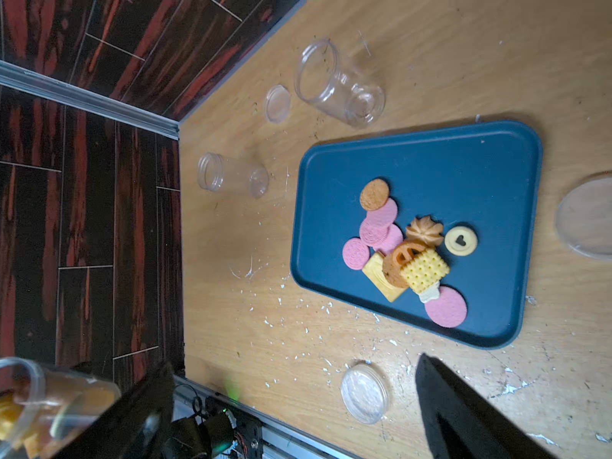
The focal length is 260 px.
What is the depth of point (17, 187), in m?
0.598
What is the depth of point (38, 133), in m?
0.638
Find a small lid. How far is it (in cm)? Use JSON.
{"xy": [279, 96], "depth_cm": 50.5}
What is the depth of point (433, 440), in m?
0.081
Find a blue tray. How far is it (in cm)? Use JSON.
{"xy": [463, 174], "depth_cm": 28.9}
